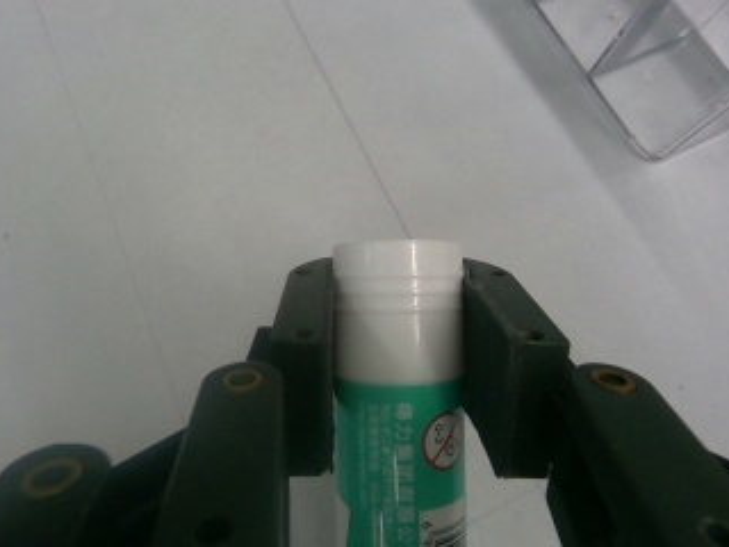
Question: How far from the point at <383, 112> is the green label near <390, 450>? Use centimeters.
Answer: 13.6 cm

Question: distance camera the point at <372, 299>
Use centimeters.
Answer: 8.9 cm

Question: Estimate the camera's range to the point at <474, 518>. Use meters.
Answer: 0.151 m

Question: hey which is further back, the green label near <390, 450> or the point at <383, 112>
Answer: the point at <383, 112>

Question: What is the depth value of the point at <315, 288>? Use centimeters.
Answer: 9.0 cm

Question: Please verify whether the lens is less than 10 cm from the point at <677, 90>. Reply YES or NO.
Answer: NO

